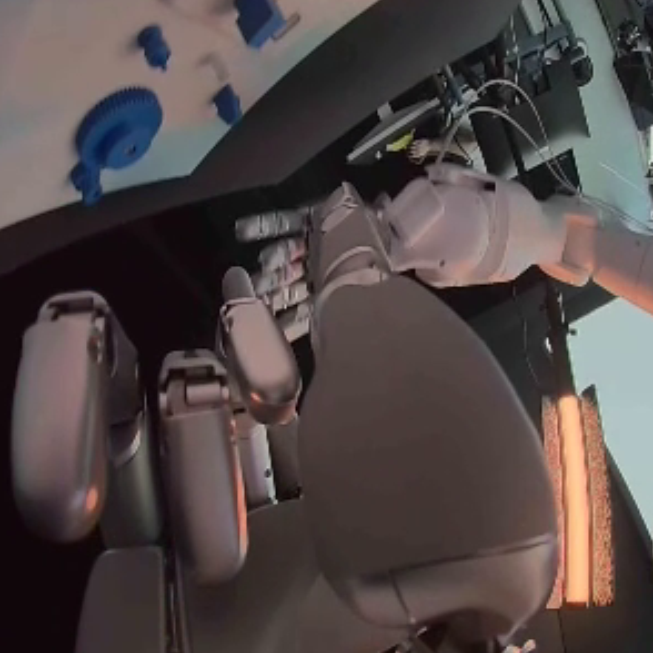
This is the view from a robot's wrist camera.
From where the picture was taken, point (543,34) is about 80.8 centimeters away.
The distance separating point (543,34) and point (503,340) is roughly 185.0 centimeters.
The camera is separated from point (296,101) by 33.4 centimeters.
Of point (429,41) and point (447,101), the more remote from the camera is point (447,101).
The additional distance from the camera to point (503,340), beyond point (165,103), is 204.2 centimeters.
